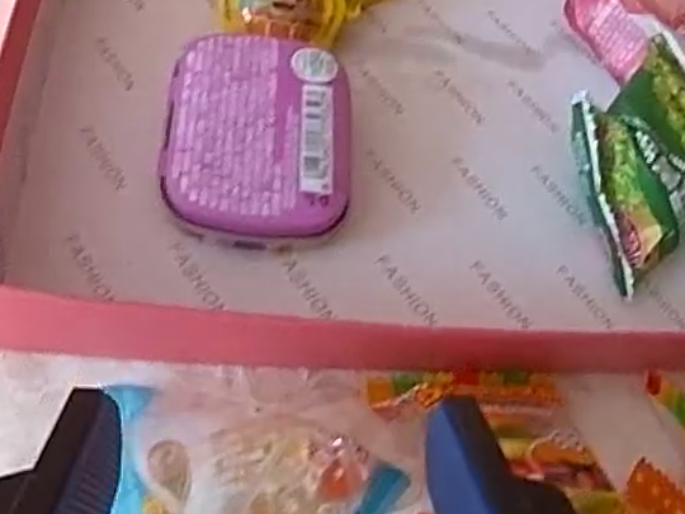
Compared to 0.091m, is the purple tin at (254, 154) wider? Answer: No
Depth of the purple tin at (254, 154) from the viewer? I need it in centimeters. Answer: 19.2cm from the camera.
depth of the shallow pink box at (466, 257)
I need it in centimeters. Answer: Approximately 20.6cm.
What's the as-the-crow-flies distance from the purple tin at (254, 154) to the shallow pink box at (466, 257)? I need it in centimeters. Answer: Roughly 6.4cm.
